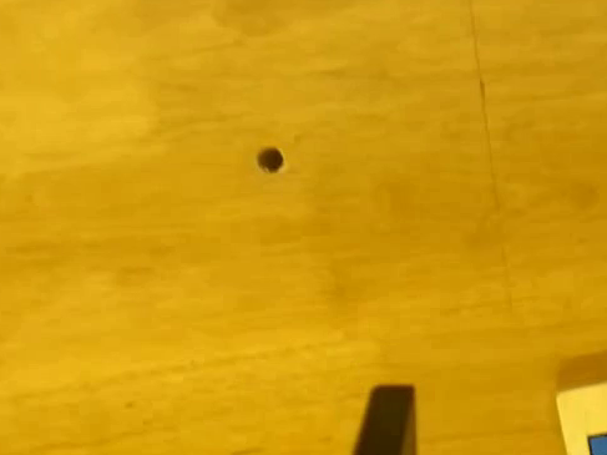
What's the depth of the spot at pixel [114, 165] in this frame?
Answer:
35.8 centimeters
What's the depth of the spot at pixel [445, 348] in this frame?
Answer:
32.7 centimeters
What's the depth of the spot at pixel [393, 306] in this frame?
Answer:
33.2 centimeters
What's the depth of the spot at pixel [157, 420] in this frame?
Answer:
35.9 centimeters
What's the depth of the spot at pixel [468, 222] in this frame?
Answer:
32.3 centimeters
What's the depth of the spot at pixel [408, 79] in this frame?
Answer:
32.7 centimeters
